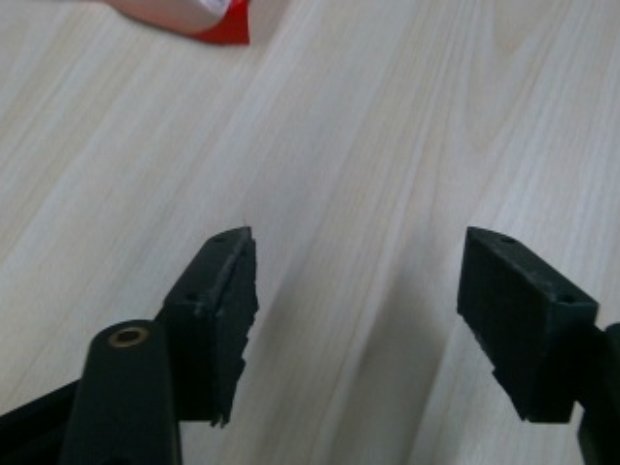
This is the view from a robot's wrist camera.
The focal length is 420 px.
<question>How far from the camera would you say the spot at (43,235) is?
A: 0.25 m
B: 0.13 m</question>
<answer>B: 0.13 m</answer>
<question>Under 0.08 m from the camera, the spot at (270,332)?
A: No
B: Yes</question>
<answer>A: No</answer>
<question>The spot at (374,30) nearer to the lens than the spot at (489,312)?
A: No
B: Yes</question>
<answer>A: No</answer>
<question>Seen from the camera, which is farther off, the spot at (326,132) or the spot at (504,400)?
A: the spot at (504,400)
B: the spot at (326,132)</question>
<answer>B: the spot at (326,132)</answer>
